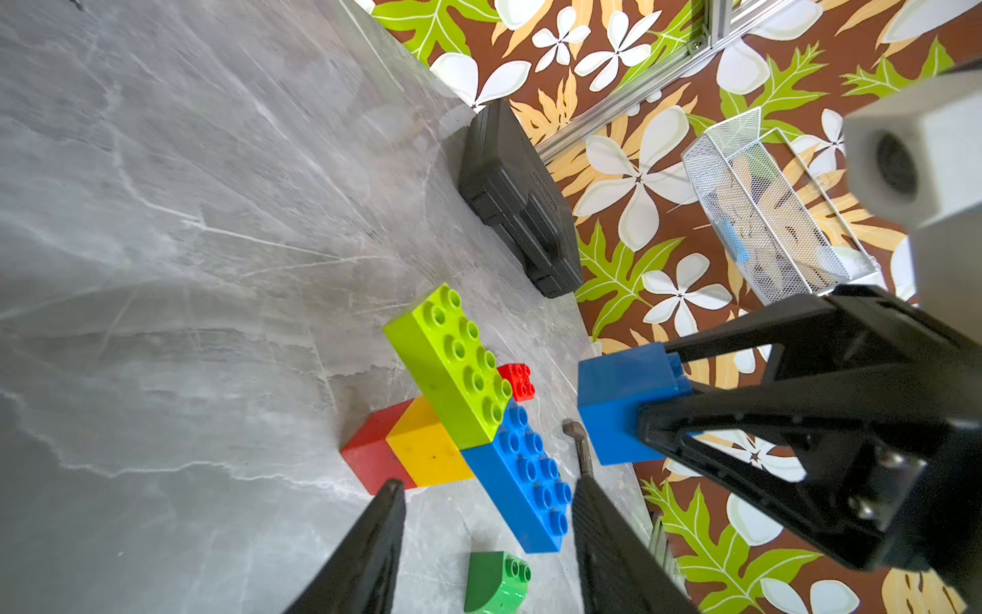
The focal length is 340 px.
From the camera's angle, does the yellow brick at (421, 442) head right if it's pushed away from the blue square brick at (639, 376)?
No
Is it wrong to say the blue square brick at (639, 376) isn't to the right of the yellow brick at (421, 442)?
Yes
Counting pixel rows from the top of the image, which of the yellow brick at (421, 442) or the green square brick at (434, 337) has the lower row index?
The green square brick
